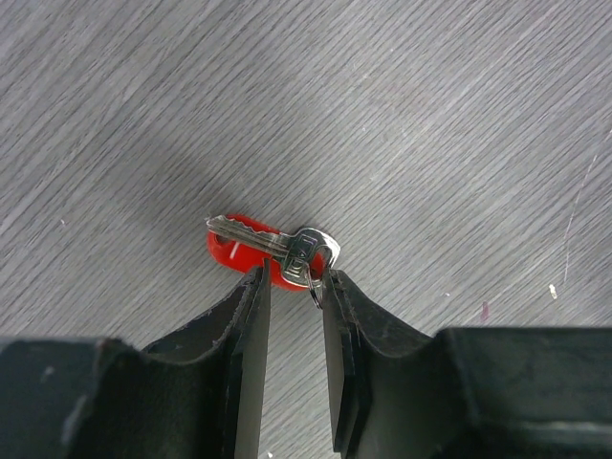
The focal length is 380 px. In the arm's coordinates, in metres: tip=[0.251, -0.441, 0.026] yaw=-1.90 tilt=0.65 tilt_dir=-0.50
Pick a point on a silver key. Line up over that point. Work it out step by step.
Silver key: at (294, 251)
Where the gripper would land: (298, 276)
Offset right in the image ≈ -0.001 m
Offset up in the image ≈ 0.010 m
Image right, in the arm's axes = (cos(yaw), sin(yaw)) = (cos(-1.90), sin(-1.90)) = (-0.323, -0.946)
Image up, in the arm's axes = (-sin(yaw), cos(yaw)) = (0.946, -0.323)
Move = offset right * image right + offset up * image up = -0.001 * (-0.323, -0.946) + 0.010 * (0.946, -0.323) = (0.010, -0.002) m
Goal = tip + move = (0.251, -0.441) + (0.010, -0.002) = (0.261, -0.443) m
Length of the move = sqrt(0.010^2 + (-0.002)^2) = 0.010 m
Already lined up (within 0.02 m)? 0.010 < 0.02, so yes
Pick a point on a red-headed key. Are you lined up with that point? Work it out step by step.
Red-headed key: at (241, 241)
Where the gripper would land: (298, 276)
Offset right in the image ≈ -0.022 m
Offset up in the image ≈ 0.015 m
Image right, in the arm's axes = (cos(yaw), sin(yaw)) = (cos(-1.90), sin(-1.90)) = (-0.323, -0.946)
Image up, in the arm's axes = (-sin(yaw), cos(yaw)) = (0.946, -0.323)
Move = offset right * image right + offset up * image up = -0.022 * (-0.323, -0.946) + 0.015 * (0.946, -0.323) = (0.021, 0.016) m
Goal = tip + move = (0.251, -0.441) + (0.021, 0.016) = (0.272, -0.425) m
Length of the move = sqrt(0.021^2 + 0.016^2) = 0.026 m
Lined up (within 0.02 m)? 0.026 >= 0.02, so no
